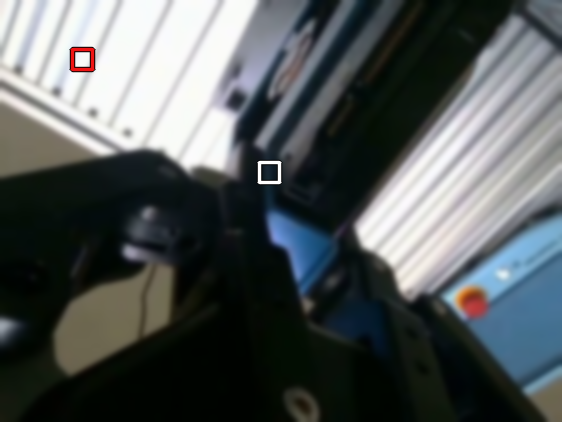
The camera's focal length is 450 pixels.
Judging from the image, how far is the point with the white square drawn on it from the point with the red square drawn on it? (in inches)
About 15.1 in.
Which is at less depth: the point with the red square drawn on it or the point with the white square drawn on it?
The point with the white square drawn on it.
